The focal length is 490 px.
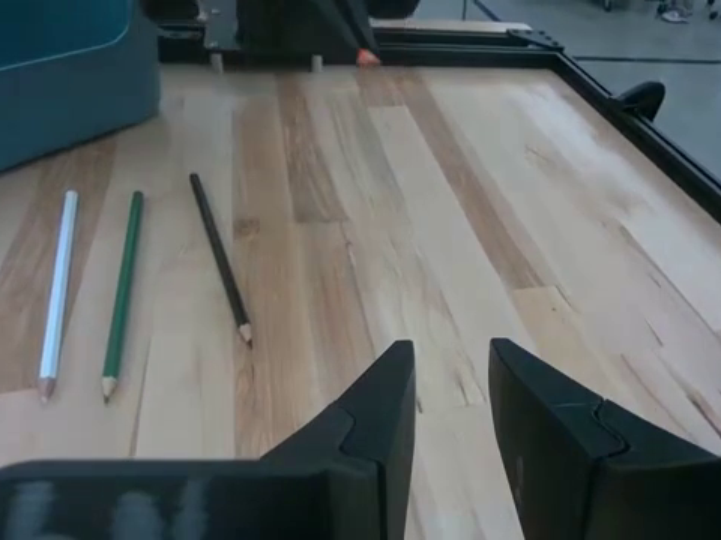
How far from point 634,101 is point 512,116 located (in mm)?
139

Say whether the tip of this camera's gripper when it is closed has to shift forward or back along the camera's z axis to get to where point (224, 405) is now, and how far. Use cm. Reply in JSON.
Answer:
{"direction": "forward", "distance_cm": 14.8}

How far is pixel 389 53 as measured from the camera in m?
0.588

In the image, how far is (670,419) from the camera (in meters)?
0.259

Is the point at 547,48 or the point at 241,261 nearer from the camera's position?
the point at 241,261

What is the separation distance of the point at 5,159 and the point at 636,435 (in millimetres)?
439

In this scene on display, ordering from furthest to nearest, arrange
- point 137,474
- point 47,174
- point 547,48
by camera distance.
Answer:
point 547,48, point 47,174, point 137,474

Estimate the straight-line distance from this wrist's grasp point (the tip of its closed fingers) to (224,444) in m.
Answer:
0.171

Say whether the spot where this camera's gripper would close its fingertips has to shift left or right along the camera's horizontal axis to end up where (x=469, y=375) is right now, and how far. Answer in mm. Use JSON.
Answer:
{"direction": "right", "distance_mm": 42}

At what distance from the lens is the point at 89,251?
0.331 metres

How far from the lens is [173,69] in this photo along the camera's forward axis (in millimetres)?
538

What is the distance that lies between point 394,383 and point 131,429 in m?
0.207

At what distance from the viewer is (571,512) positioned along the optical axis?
63 millimetres

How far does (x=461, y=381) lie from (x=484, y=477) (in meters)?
0.055

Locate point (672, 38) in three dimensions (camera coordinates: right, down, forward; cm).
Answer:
(255.8, -191.0, 375.6)

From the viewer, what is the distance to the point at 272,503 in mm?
36

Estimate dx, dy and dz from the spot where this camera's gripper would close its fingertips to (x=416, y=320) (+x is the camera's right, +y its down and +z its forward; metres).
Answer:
(0.015, 0.012, 0.196)

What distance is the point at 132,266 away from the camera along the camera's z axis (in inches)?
12.63

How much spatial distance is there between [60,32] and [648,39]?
4.403 meters

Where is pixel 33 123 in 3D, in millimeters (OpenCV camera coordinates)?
(-235, -106, 374)

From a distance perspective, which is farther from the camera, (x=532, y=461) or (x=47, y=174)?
(x=47, y=174)

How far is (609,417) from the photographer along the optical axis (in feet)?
0.213

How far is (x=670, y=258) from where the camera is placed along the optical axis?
0.363 meters

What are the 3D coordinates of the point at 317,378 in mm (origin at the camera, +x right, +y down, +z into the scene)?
(-23, 59, 269)

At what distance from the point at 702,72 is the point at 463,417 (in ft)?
13.537

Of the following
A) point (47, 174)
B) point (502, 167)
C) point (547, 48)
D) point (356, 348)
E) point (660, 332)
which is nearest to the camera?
point (356, 348)
